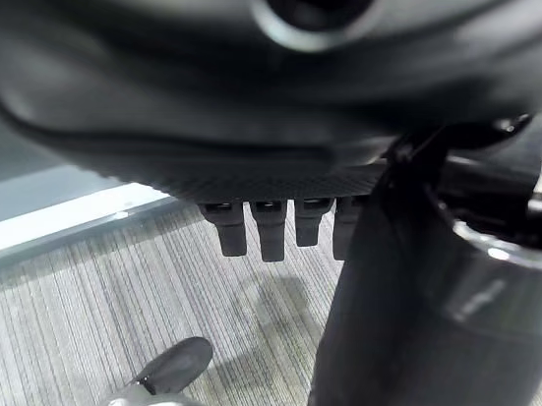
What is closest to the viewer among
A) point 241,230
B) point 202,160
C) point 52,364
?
point 202,160

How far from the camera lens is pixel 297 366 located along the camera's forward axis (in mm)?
463

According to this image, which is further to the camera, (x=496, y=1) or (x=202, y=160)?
(x=202, y=160)

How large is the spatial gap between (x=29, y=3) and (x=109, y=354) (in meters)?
0.512

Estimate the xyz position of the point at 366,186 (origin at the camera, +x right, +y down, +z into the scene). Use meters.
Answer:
(0.025, -0.004, 0.076)

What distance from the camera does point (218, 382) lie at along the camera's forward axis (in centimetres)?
44.5

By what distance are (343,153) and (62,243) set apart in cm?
55.7

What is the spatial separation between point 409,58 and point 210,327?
49.7 centimetres

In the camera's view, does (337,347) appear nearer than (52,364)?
Yes

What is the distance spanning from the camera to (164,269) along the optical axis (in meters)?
0.500

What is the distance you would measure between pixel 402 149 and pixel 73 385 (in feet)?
1.784

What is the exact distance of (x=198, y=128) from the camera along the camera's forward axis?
0.190 ft

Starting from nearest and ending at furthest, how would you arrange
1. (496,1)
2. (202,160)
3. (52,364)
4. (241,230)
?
(496,1)
(202,160)
(241,230)
(52,364)

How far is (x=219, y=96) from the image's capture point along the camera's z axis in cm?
5.3

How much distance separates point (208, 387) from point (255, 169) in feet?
1.569

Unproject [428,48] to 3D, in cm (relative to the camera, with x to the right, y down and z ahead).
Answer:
(2.4, -2.4, 4.6)

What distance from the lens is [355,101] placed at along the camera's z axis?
0.172 feet

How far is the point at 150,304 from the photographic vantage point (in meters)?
0.476

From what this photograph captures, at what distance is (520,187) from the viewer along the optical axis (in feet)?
0.185

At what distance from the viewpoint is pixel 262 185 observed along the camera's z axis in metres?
0.076

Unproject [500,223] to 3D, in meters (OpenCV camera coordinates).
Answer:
(0.048, 0.004, 0.059)

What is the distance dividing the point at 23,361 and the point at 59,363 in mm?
48
